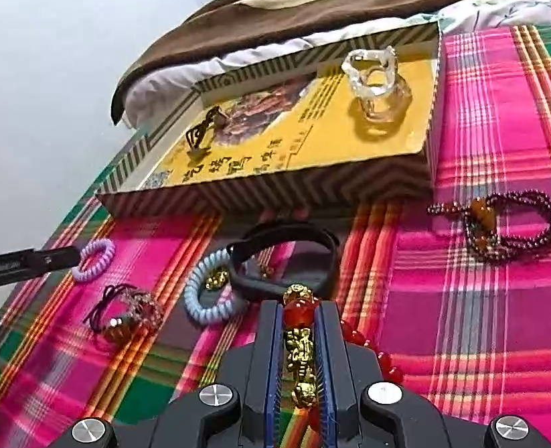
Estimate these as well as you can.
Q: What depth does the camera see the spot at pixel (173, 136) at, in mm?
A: around 491 mm
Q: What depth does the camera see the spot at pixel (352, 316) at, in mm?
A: around 208 mm
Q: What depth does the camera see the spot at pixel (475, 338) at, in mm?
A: around 167 mm
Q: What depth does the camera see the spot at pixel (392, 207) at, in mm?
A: around 252 mm
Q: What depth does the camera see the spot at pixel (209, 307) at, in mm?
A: around 260 mm
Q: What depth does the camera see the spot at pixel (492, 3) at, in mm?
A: around 538 mm
